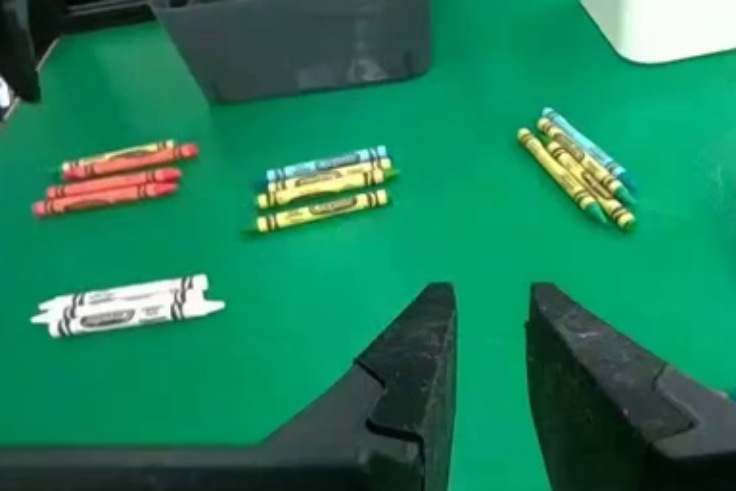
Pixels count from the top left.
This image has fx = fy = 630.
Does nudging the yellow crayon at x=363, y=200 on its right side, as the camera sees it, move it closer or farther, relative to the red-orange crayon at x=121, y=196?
Closer.
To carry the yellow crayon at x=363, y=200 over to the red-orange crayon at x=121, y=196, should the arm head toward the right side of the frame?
No.
